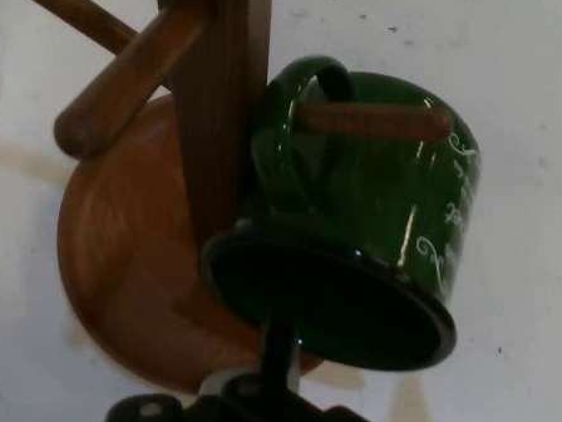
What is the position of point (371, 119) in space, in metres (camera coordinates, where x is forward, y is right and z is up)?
(0.205, 0.025, 0.025)

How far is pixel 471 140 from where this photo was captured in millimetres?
274

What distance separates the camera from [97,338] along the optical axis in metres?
0.337

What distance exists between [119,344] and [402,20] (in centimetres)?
23.4

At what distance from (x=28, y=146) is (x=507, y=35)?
0.265 m

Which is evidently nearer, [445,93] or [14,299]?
[14,299]

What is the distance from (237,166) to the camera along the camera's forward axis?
0.247 metres

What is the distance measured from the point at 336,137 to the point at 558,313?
0.178 metres

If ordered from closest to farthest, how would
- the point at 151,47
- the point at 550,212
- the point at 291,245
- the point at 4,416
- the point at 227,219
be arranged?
1. the point at 151,47
2. the point at 291,245
3. the point at 227,219
4. the point at 4,416
5. the point at 550,212

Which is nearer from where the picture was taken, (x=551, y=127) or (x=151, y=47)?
(x=151, y=47)

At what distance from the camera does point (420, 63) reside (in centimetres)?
41.5

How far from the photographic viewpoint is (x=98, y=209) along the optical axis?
14.01 inches

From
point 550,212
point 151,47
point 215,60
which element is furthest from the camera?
point 550,212

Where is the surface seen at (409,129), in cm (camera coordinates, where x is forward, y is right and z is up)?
(20.0, 3.4, 2.2)

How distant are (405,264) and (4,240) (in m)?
0.219

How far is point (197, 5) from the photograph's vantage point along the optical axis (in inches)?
6.66

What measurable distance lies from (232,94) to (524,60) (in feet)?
0.862

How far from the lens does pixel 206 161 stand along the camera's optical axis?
254 millimetres

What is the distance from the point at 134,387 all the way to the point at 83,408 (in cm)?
2.3

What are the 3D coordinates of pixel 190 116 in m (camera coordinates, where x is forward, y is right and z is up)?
(0.228, -0.027, 0.028)

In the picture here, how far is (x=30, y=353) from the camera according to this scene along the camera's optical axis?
34.8 centimetres

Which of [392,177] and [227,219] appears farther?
[227,219]

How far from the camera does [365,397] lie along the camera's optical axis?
34.4 centimetres
